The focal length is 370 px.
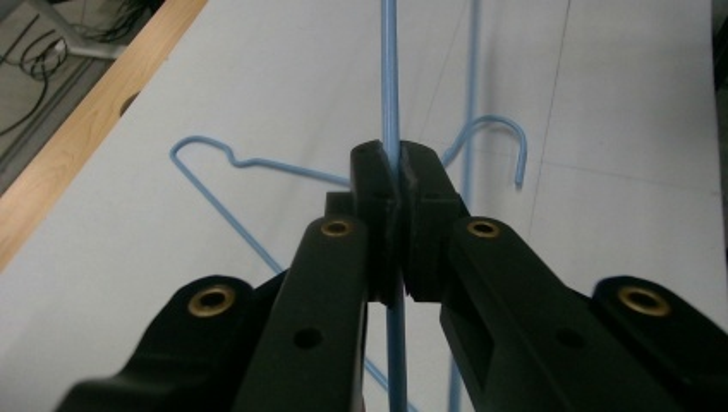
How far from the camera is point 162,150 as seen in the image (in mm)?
342

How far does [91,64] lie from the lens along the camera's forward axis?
156.9cm

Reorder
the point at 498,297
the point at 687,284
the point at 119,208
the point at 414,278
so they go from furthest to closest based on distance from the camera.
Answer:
1. the point at 119,208
2. the point at 687,284
3. the point at 414,278
4. the point at 498,297

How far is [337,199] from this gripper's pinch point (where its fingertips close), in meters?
0.015

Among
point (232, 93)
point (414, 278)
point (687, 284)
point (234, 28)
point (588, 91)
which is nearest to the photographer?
point (414, 278)

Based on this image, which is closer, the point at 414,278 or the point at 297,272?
the point at 297,272

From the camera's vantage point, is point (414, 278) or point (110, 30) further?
point (110, 30)

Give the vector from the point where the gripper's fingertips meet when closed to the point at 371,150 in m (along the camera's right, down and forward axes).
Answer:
(-0.002, -0.013, 0.008)

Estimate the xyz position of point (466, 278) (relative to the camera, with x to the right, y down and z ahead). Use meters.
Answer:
(0.020, 0.014, 0.073)

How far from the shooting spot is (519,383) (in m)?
0.055

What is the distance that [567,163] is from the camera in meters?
0.266

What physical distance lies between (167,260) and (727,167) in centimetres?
40.4

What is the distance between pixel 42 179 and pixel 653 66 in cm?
57.1

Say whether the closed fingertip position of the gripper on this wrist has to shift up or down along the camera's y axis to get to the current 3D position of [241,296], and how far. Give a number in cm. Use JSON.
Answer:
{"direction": "down", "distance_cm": 2.0}

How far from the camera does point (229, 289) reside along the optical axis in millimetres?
67

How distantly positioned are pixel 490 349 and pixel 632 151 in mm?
262

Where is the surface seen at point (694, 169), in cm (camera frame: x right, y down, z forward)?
(22.2, -2.5, 24.8)

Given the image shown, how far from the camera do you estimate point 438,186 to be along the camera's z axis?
9.3cm

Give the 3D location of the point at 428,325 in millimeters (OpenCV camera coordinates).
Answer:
(40, 74, 232)

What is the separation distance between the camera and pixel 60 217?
325 mm

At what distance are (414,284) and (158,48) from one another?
0.491 meters

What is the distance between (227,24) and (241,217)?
0.249m

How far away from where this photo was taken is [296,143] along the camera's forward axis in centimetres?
31.9

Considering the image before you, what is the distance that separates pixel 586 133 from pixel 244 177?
0.881 feet

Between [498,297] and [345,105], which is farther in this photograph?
[345,105]

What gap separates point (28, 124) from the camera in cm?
144.9

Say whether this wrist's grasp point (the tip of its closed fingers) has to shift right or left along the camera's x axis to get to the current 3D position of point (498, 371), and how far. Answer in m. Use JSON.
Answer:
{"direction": "right", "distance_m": 0.018}
